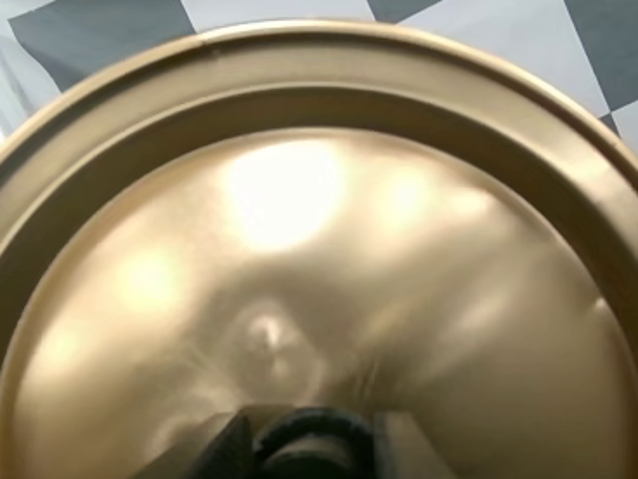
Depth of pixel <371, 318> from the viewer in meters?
0.144 metres from the camera.
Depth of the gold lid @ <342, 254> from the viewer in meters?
Its depth is about 0.146 metres.
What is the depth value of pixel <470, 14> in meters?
Around 0.612 metres.
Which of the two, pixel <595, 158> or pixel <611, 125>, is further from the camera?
Farther: pixel <611, 125>
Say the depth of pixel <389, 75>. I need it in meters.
It's 0.147 metres away.
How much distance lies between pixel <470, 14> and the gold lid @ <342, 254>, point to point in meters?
Around 0.527 metres.
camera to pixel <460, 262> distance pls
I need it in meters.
It's about 0.144 metres away.
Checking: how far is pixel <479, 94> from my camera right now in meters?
Around 0.145 metres.
